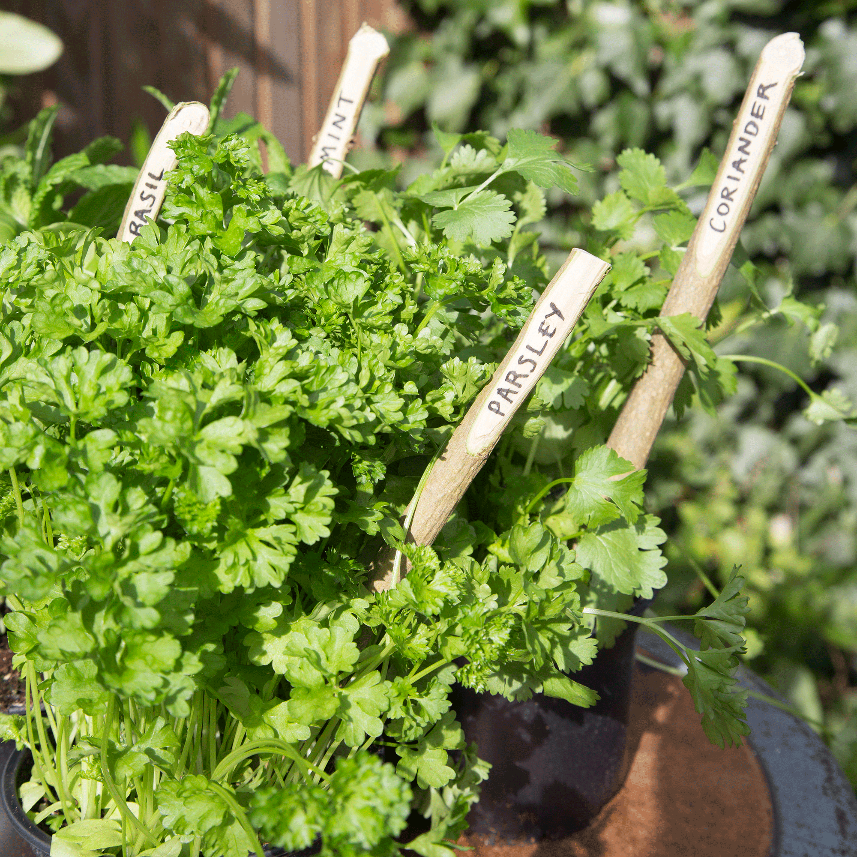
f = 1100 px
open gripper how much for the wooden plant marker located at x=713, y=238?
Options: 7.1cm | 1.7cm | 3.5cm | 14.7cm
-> 1.7cm
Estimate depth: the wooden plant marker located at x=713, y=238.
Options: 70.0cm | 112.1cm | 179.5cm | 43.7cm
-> 43.7cm
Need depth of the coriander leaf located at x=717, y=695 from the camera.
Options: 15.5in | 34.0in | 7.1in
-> 15.5in
